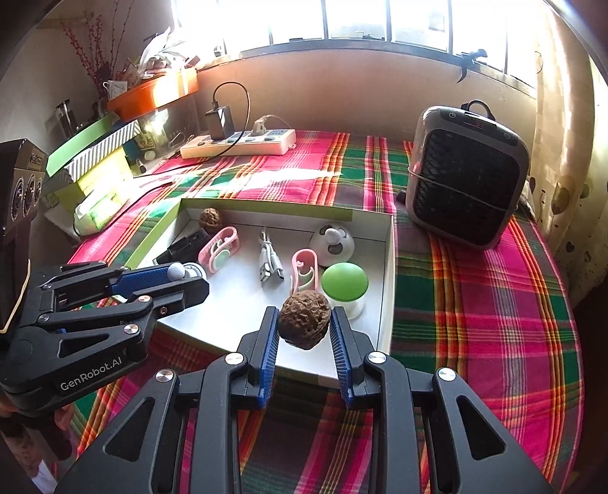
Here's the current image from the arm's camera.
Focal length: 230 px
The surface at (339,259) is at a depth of 194 mm.
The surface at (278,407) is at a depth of 133 mm.
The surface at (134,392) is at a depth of 134 mm.
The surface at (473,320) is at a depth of 157 mm.
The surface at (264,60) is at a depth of 420 mm.
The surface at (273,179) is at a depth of 320 mm.
